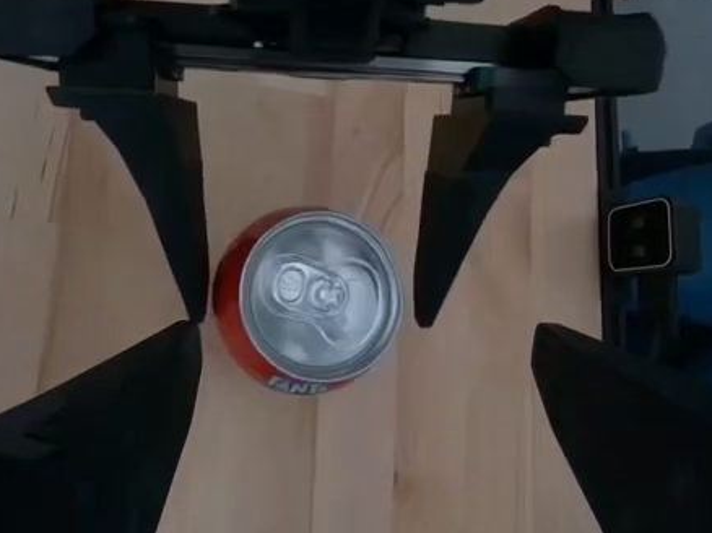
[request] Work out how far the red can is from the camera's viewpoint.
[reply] 168 mm
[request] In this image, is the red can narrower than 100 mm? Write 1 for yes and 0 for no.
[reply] 1
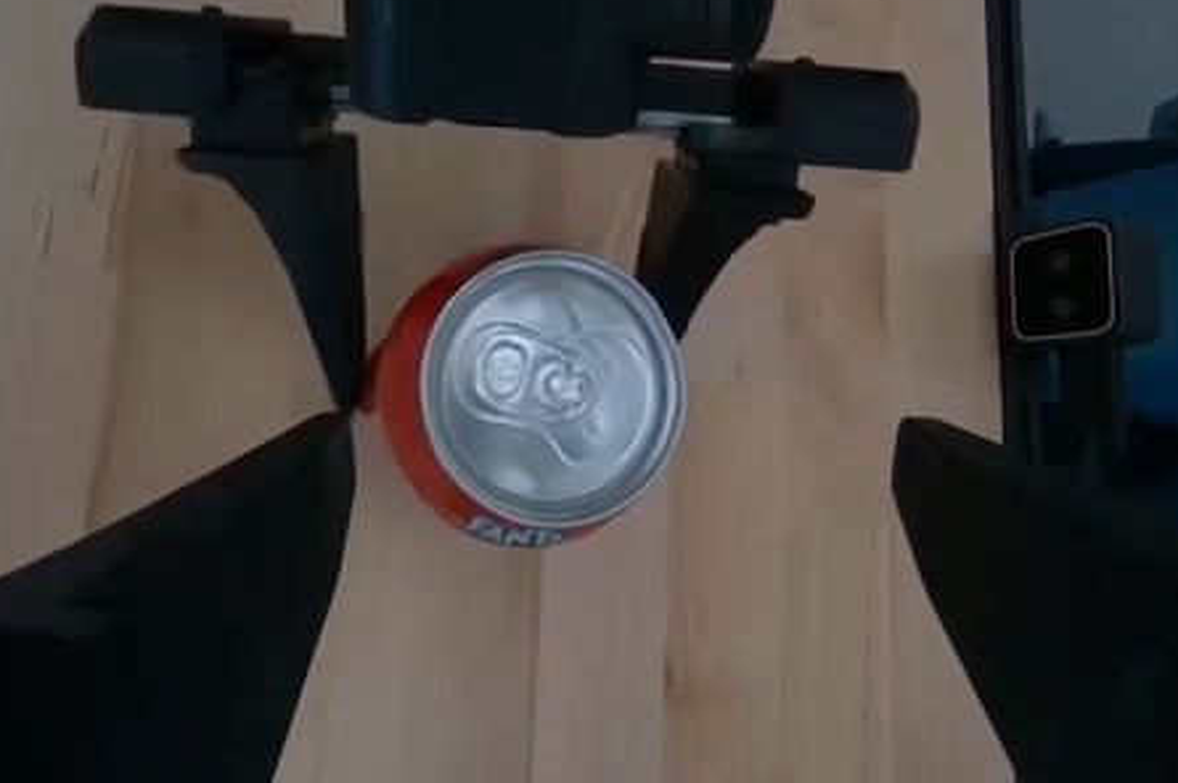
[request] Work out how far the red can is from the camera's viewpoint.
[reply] 168 mm
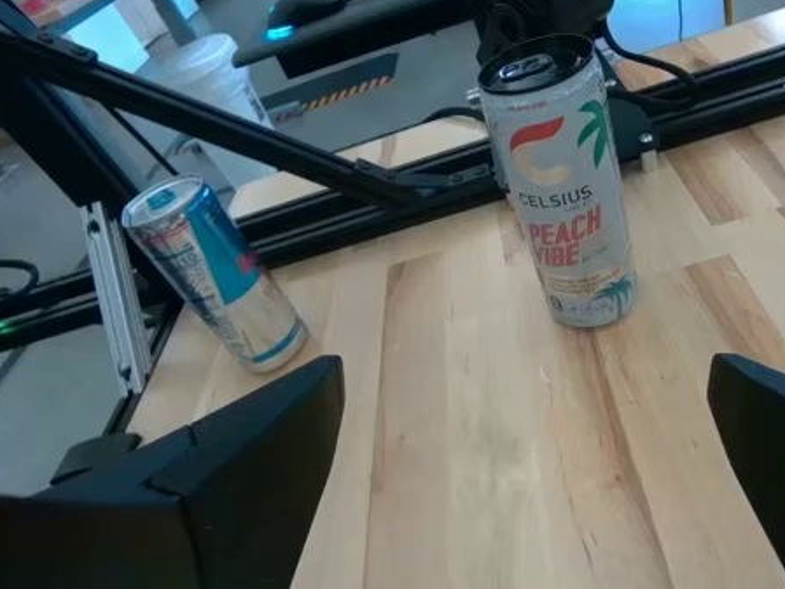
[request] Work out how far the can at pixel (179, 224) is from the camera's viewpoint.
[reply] 322 mm
